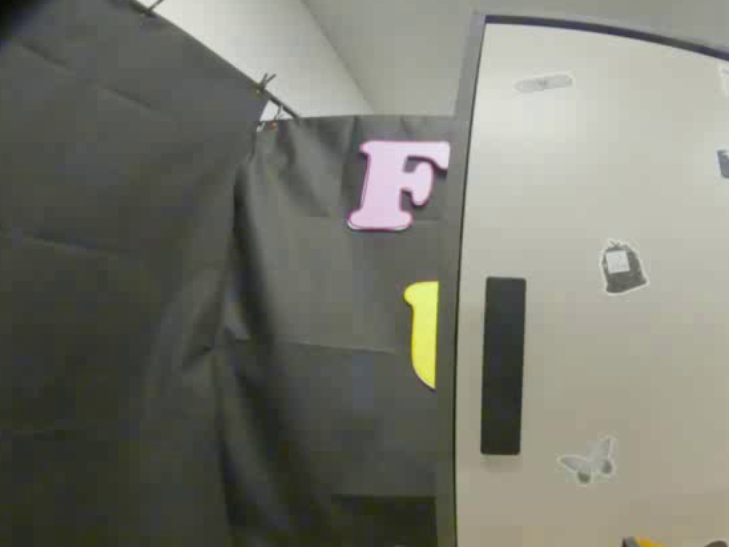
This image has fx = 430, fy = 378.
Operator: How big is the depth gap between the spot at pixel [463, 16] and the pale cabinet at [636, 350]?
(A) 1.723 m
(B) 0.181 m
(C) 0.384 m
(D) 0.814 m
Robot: A
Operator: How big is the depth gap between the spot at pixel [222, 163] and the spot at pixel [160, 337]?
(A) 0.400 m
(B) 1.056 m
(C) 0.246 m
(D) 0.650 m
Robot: C
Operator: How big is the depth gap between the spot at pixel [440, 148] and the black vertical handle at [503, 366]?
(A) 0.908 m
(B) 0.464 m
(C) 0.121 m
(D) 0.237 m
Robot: A
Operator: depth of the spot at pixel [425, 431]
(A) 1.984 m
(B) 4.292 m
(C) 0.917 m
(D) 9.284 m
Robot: C
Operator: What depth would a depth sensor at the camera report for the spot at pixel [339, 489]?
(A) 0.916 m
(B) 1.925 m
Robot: A
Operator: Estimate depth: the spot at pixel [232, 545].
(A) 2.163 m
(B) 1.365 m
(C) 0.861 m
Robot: C
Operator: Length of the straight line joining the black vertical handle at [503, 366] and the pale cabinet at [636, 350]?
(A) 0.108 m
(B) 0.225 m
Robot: A
